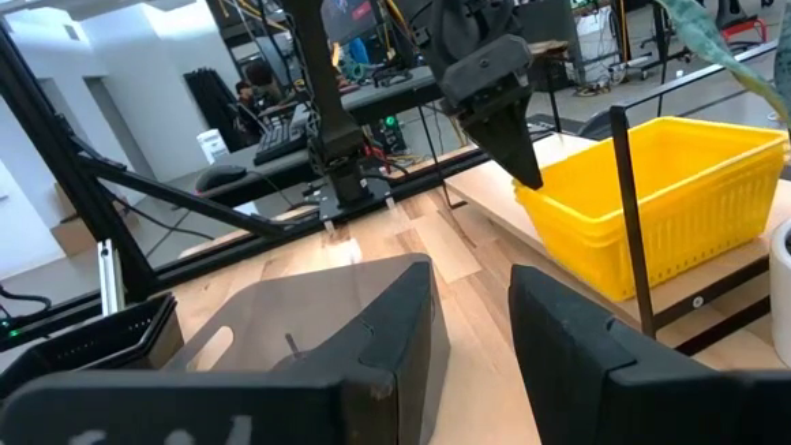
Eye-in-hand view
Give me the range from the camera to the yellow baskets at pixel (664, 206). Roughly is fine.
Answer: 10 inches
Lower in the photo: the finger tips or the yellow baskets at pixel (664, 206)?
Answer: the finger tips
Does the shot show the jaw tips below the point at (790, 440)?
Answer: no
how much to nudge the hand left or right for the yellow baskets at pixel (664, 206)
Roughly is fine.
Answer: 5 inches right
